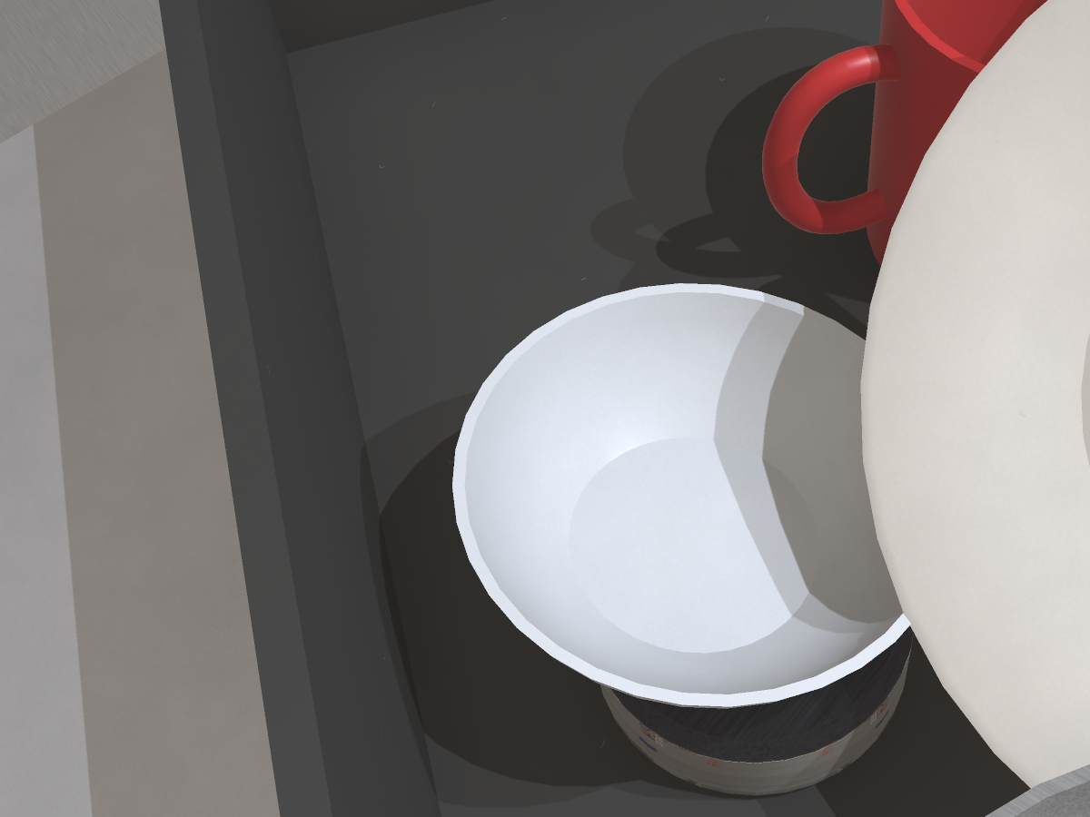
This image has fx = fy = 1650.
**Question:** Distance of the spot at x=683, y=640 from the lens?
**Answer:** 0.411 meters

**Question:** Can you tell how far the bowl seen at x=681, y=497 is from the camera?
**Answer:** 0.435 meters

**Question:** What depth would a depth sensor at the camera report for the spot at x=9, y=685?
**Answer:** 0.479 meters

